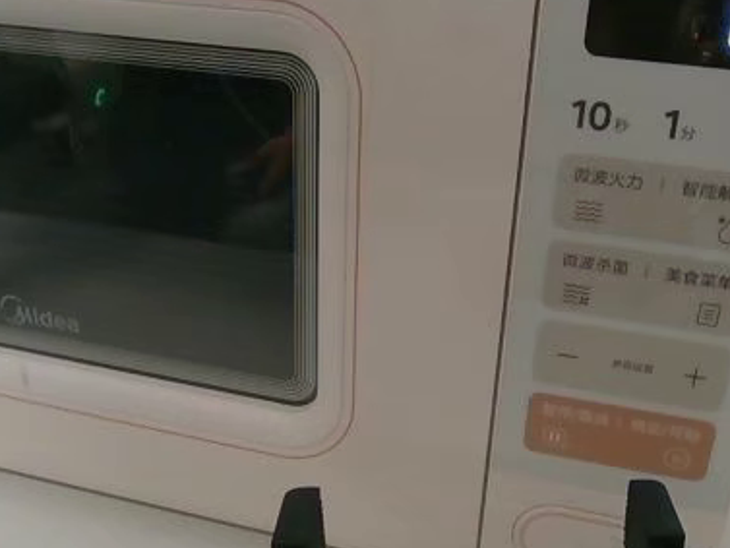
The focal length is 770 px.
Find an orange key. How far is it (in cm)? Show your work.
Position in the image: (610, 440)
Opposite edges: (528, 420), (711, 452)
Span in pixels = √((711 - 528)² + (452 - 420)²) = 186 px
Actual span ≈ 5.8 cm
Distance from the camera = focal length · actual span / span in pixels = 770 · 5.8 / 186 = 24.0 cm
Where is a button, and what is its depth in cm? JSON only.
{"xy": [583, 547], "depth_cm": 26.5}
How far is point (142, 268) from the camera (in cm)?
27.3
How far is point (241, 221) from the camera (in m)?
0.255
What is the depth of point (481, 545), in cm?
27.5
